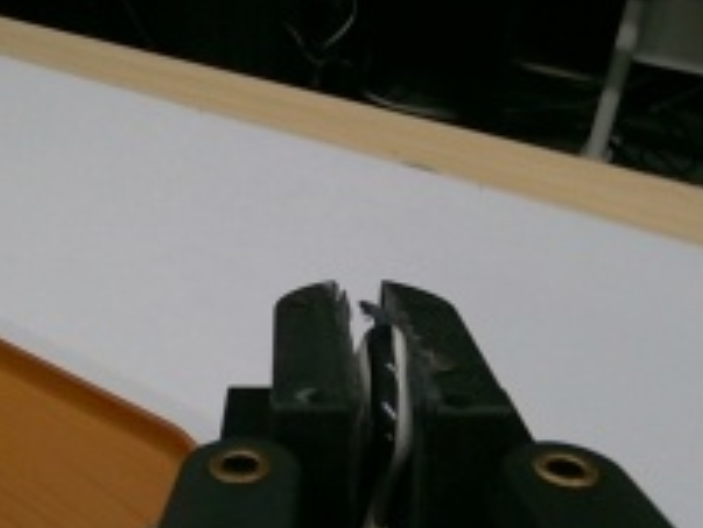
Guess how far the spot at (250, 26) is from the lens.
1.599 m.
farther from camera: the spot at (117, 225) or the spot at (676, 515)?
The spot at (117, 225).
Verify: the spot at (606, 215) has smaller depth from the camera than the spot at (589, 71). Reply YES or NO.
YES.
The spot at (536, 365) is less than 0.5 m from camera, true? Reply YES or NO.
YES.
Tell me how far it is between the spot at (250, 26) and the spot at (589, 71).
0.895 m.
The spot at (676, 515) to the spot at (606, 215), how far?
0.222 m.
